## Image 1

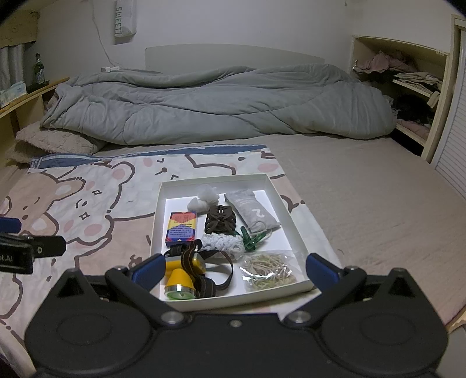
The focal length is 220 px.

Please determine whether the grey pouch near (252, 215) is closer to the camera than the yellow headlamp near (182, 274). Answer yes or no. No
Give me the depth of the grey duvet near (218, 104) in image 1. 83.3 centimetres
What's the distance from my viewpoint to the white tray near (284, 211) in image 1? 45.8 centimetres
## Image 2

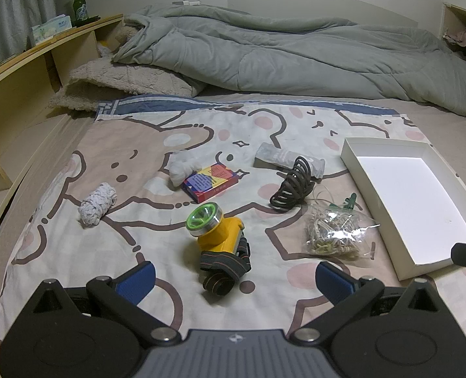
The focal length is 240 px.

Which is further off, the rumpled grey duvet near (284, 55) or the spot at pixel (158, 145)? The rumpled grey duvet near (284, 55)
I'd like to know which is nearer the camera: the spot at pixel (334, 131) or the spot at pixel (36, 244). The spot at pixel (36, 244)
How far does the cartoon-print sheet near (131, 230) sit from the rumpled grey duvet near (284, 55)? 75.5 centimetres
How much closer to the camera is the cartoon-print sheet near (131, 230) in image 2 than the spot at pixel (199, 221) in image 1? 9.9 centimetres
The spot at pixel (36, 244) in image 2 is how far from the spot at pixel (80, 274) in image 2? 13.1 centimetres
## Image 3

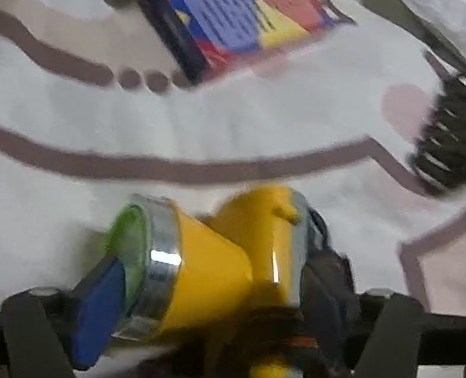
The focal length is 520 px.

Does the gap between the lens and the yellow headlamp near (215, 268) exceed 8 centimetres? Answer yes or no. Yes
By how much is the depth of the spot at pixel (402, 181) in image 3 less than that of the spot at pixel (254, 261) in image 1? 9.6 centimetres
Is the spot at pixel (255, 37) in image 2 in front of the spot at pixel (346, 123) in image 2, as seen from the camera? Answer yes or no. No
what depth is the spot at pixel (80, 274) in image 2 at 30.3 centimetres
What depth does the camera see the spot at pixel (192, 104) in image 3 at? 24.2 centimetres
